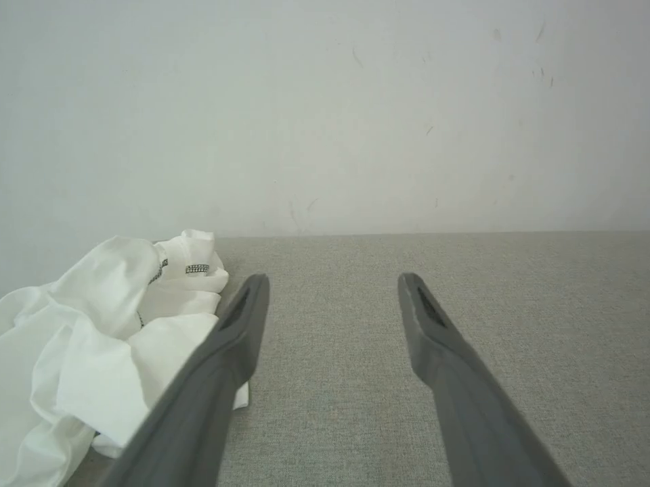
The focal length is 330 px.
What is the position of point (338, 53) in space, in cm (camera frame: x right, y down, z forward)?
(1.8, -27.2, 47.0)

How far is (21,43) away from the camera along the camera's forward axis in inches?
19.07

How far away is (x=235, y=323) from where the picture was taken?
0.09 meters

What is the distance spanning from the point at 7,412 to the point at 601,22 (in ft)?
2.46

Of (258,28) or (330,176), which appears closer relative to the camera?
(258,28)

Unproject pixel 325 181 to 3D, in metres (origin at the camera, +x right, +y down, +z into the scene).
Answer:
(0.000, -0.105, 0.575)

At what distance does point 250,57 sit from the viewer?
48.2 centimetres

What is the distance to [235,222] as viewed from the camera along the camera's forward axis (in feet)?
2.06

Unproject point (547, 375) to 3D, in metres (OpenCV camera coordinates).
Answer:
(0.169, 0.101, 0.244)

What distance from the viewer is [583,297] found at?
1.039 feet

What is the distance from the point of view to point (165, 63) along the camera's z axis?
492 mm

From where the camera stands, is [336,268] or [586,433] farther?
[336,268]

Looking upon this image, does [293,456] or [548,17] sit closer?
[293,456]

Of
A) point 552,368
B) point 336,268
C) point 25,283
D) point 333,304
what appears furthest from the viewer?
point 25,283

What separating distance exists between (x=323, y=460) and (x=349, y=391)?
0.158 ft

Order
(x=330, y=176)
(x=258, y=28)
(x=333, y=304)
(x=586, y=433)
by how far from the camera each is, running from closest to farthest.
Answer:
(x=586, y=433), (x=333, y=304), (x=258, y=28), (x=330, y=176)

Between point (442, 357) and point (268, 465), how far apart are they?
0.19 m

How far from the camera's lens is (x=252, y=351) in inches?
3.34

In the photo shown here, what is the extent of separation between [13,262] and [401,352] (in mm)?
824

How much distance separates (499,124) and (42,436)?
0.61 m

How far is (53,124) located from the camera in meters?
0.55

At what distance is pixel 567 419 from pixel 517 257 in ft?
0.71

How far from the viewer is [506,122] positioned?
50.1cm
